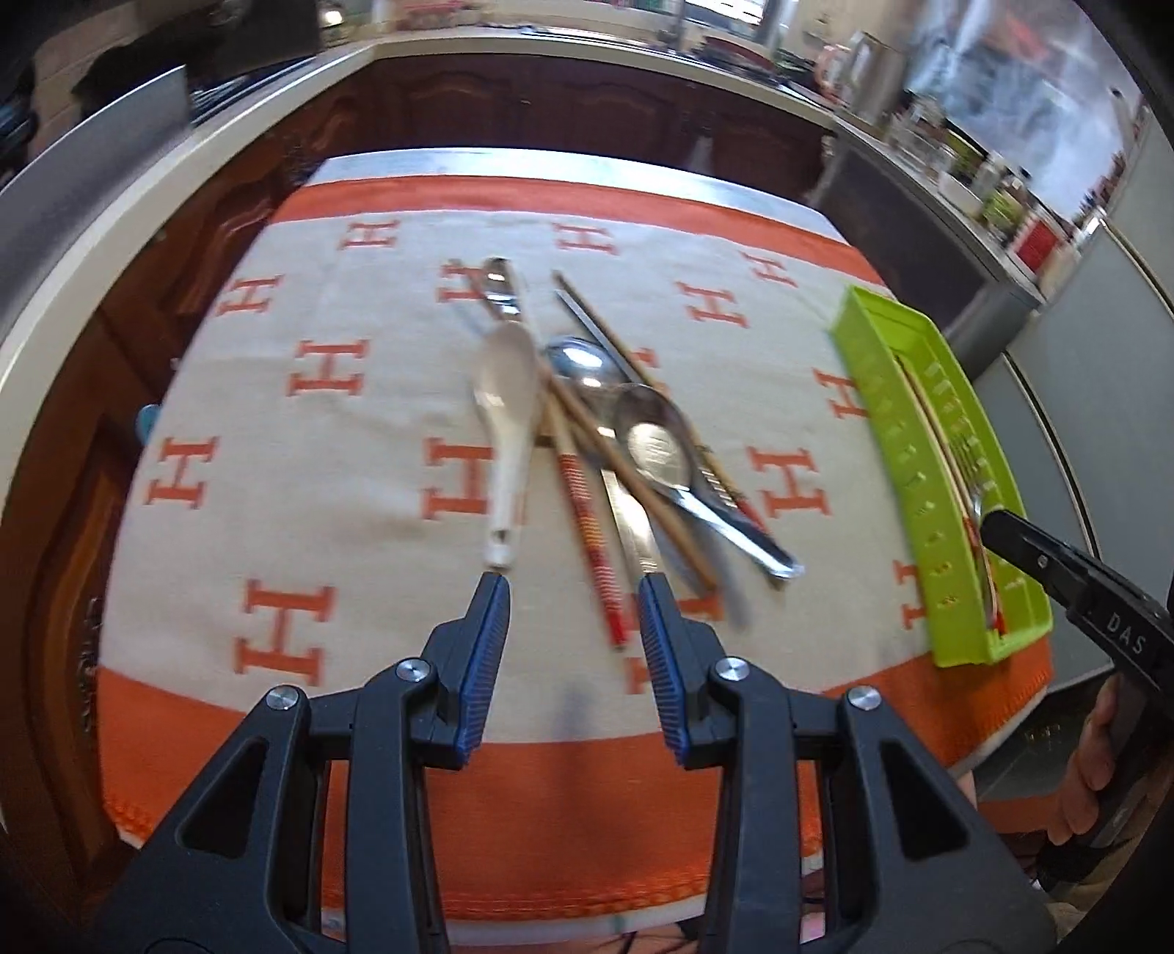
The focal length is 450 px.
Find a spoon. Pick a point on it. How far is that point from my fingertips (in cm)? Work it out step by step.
Where the fingertips would meet: at (575, 578), depth ≈ 13.1 cm
Spoon: at (650, 425), depth ≈ 22.7 cm
Ahead = object depth − fingertip depth = 22.7 − 13.1 = 9.6 cm
Right of the fingertips ≈ 3.8 cm
Down from the fingertips ≈ -5.3 cm
Straight-line distance = √(ahead² + right² + down²) = √(9.6² + 3.8² + (-5.3)²) = 11.6 cm
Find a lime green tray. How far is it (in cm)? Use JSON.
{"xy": [907, 448], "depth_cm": 23.8}
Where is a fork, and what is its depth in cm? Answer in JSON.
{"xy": [960, 448], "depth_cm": 27.3}
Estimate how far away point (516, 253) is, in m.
0.304
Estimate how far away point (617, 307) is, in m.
0.288
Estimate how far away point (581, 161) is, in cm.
42.9
